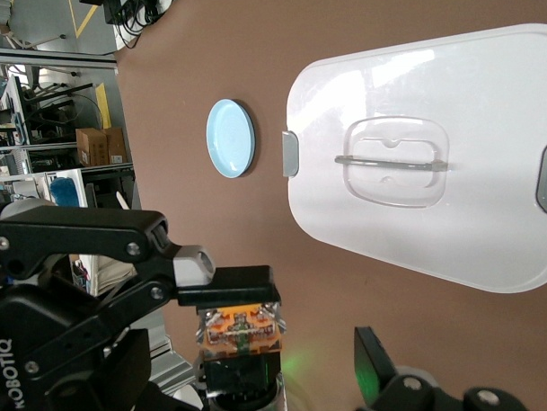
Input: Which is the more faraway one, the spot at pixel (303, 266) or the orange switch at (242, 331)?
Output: the spot at pixel (303, 266)
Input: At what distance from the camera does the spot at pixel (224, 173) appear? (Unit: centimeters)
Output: 85.3 cm
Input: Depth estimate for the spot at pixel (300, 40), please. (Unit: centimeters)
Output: 62.7 cm
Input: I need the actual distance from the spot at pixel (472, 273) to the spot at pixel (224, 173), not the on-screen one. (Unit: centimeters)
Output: 61.9 cm
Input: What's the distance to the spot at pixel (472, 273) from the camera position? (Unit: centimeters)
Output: 34.1 cm
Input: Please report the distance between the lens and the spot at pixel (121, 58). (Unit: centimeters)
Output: 122.7 cm
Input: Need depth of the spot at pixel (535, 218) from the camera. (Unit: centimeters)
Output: 29.1 cm
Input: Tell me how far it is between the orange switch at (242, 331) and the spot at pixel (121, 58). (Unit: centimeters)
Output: 133.3 cm
